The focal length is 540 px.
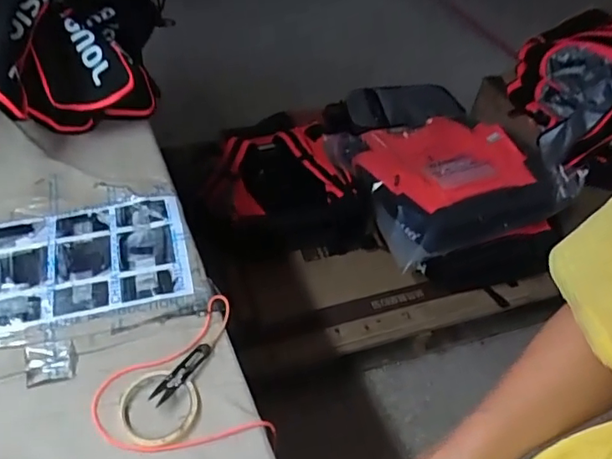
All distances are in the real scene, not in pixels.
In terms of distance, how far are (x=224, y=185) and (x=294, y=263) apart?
301 millimetres

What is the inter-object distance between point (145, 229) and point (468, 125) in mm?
1334

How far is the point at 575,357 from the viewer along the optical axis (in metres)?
0.43

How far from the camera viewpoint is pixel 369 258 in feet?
5.29

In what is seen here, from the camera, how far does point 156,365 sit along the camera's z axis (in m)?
0.68

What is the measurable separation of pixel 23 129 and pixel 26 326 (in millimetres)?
419

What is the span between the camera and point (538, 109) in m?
1.76

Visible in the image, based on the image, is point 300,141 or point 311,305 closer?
point 311,305

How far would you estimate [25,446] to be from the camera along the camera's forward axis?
0.60 metres

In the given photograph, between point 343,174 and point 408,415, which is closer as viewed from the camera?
point 408,415

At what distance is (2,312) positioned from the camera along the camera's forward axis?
715mm

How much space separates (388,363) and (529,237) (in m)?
0.54

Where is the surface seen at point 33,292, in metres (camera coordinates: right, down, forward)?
(-0.371, 0.086, 0.740)

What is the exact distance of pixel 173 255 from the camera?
0.79 meters

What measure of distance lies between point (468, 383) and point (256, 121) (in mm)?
1214

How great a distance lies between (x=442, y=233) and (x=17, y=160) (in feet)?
3.30

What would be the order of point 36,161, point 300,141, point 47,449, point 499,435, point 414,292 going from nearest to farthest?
1. point 499,435
2. point 47,449
3. point 36,161
4. point 414,292
5. point 300,141

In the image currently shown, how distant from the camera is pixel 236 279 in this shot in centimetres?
151.0

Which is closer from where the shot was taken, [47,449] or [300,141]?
[47,449]

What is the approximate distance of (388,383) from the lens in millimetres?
1457

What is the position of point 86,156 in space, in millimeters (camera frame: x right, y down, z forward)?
(-376, -125, 930)

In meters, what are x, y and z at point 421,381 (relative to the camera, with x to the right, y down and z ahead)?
(0.318, 0.419, 1.495)

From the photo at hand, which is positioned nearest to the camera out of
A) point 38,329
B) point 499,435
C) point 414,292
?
point 499,435
